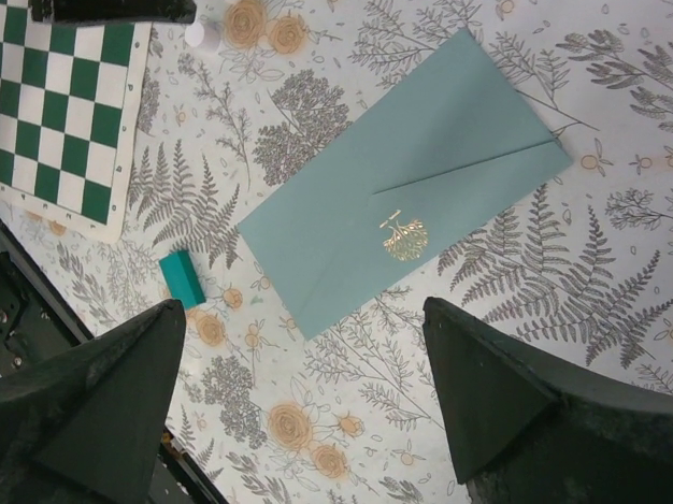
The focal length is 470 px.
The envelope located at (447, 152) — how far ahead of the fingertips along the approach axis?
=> 16.6 centimetres
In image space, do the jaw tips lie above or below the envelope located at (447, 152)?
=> below
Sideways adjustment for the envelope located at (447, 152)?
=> right 9.5 centimetres
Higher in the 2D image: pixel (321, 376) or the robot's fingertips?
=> the robot's fingertips
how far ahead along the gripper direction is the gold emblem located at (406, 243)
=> 13.1 centimetres
